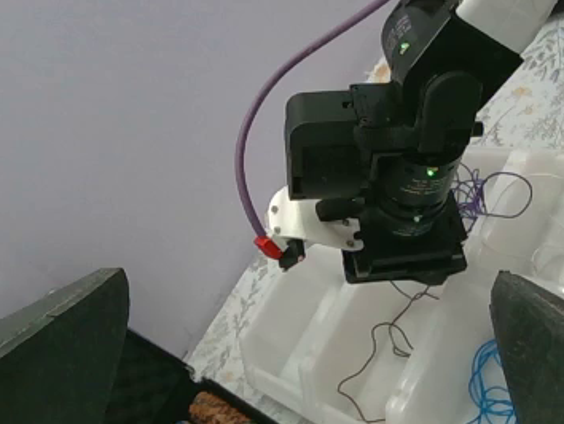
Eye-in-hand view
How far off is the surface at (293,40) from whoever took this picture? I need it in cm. 94.9 cm.
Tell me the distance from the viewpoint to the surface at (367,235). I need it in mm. 478 mm.
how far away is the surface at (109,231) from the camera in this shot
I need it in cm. 81.8 cm.
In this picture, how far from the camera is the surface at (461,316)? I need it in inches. 21.7 in.
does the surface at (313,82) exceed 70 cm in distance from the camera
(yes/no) Yes.
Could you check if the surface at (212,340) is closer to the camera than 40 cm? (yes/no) No.
